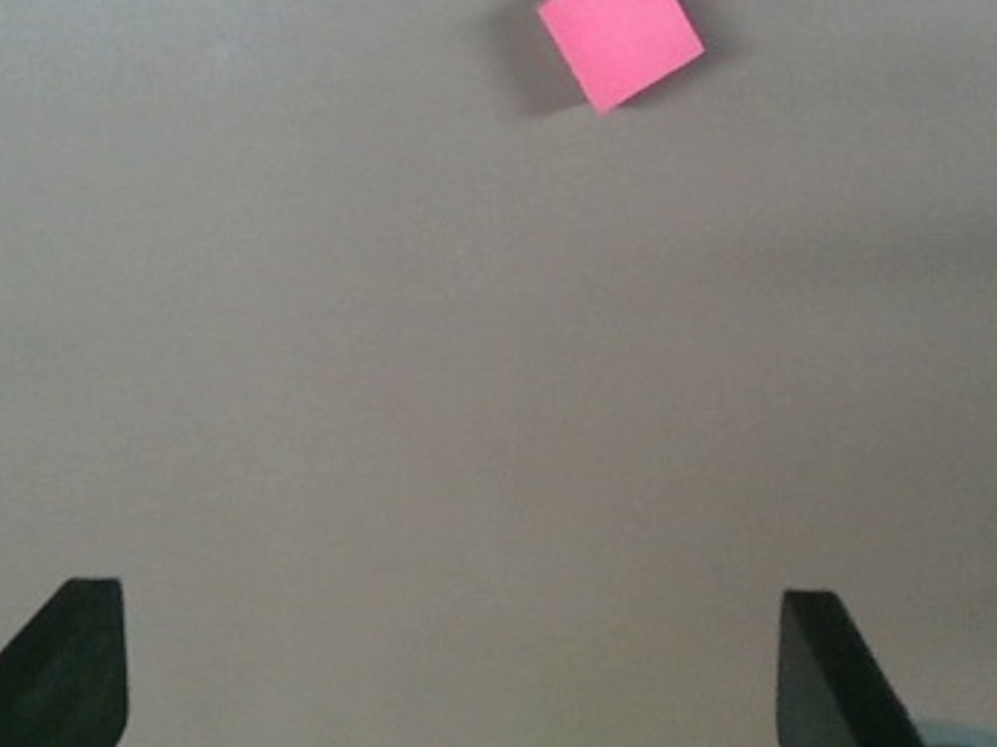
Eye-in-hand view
Pointing the TCP at the pink cube means moving it in the image up.
The camera is separated from the pink cube by 530mm.
Horizontally, the pink cube is offset from the gripper to the right.
